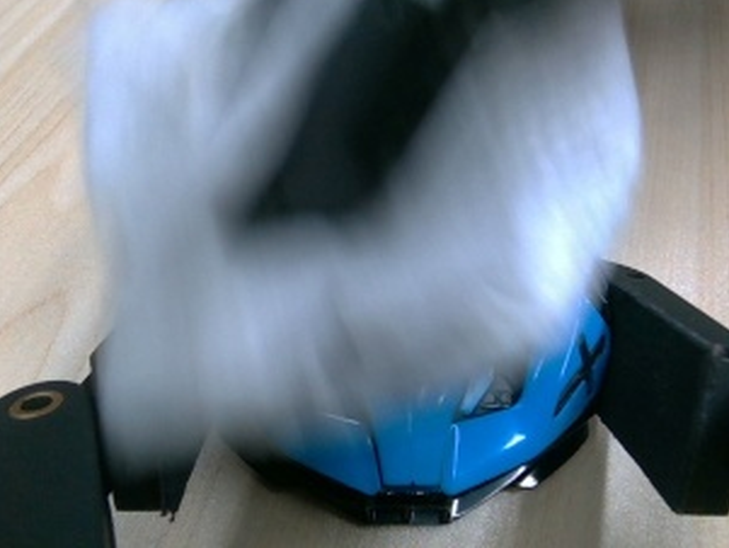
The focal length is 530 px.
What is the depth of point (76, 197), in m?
0.12
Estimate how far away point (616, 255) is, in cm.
11.7
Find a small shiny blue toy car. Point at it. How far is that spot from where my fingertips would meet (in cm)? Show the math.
Where the fingertips would meet: at (398, 292), depth ≈ 11.4 cm
Small shiny blue toy car: at (408, 461), depth ≈ 7.2 cm
Forward = object depth - fingertip depth = 7.2 - 11.4 = -4.2 cm
Right of the fingertips ≈ -0.2 cm
Down from the fingertips ≈ 2.0 cm
Total distance = √(forward² + right² + down²) = √((-4.2)² + (-0.2)² + 2.0²) = 4.7 cm
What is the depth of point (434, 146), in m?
0.07
